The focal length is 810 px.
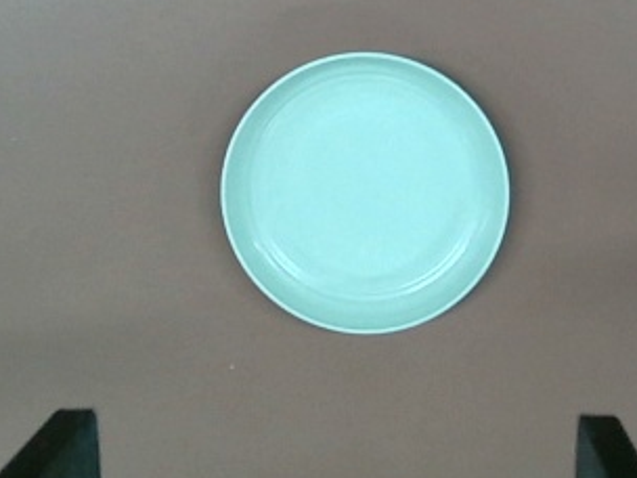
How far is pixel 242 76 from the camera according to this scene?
572 mm

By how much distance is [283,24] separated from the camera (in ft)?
1.83

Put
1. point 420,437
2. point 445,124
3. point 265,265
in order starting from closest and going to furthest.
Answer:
point 445,124
point 265,265
point 420,437

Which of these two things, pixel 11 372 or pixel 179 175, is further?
pixel 11 372

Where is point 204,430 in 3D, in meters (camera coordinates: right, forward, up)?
(-0.085, 0.655, -0.145)

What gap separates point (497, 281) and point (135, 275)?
26.8cm

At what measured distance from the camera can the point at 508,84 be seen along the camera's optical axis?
1.807ft

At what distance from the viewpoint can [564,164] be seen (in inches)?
22.13

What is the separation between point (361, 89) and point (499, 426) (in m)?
0.28

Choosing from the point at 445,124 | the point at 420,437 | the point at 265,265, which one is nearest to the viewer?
the point at 445,124

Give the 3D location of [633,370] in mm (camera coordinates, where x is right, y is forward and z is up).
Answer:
(236, 600, -98)

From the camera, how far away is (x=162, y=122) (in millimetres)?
589

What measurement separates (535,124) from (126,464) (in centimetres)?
40.8

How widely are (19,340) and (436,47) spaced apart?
1.260 ft

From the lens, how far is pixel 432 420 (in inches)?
24.82

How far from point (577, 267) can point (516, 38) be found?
0.17 meters

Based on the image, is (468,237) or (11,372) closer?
(468,237)

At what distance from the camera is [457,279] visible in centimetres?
57.5

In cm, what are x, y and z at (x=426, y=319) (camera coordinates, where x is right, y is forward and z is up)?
(7.7, 58.0, -5.6)

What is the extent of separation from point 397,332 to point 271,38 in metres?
0.23

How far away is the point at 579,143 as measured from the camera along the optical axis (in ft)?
1.82

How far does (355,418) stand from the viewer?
637 millimetres
